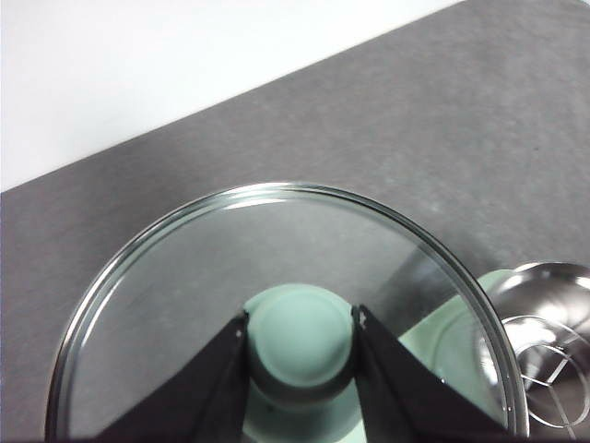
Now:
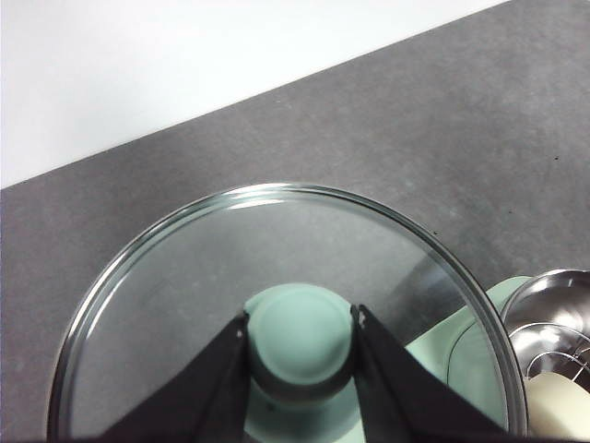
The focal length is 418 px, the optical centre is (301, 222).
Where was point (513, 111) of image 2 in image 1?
[492, 103]
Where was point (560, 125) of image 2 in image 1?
[538, 115]
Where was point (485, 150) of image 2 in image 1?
[464, 144]
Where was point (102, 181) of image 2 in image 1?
[77, 191]
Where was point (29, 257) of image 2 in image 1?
[4, 273]
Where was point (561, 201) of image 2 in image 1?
[542, 192]
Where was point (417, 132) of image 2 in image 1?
[396, 128]
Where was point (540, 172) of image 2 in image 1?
[520, 163]
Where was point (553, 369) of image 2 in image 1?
[539, 362]
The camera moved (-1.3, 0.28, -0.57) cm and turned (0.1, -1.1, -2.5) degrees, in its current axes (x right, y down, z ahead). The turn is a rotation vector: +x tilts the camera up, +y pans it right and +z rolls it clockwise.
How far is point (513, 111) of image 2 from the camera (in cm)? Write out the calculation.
Match in image 1: (492, 103)
Lens distortion: small
With the camera's turn undone = (492, 103) rotated by (-0.1, 1.1, 2.5) degrees = (507, 111)
Disparity in x = 507 - 513 = -6 px, too small to triangulate
Estimated depth: about 60.0 cm
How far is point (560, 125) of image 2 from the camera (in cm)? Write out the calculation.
Match in image 1: (538, 115)
Lens distortion: small
With the camera's turn undone = (538, 115) rotated by (-0.1, 1.1, 2.5) degrees = (553, 125)
Disparity in x = 553 - 560 = -7 px, too small to triangulate
Estimated depth: about 59.4 cm
